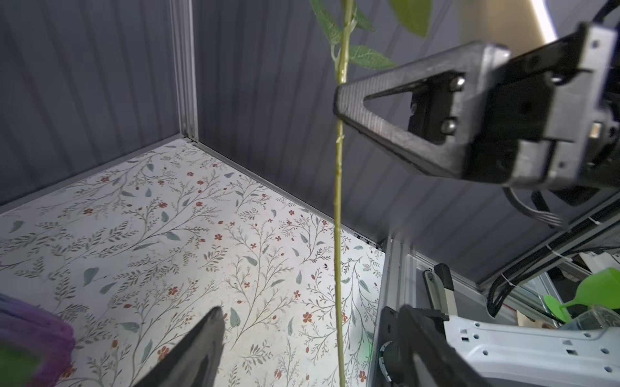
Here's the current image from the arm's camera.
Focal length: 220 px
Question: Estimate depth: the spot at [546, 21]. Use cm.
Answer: 11.6cm

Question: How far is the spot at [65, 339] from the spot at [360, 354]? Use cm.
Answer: 44.3cm

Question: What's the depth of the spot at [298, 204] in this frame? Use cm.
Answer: 64.0cm

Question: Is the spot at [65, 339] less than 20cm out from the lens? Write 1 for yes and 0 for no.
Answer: 0

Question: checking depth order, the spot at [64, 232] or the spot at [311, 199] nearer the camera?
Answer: The spot at [64, 232]

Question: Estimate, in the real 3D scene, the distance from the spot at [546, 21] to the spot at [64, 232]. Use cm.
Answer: 66.6cm

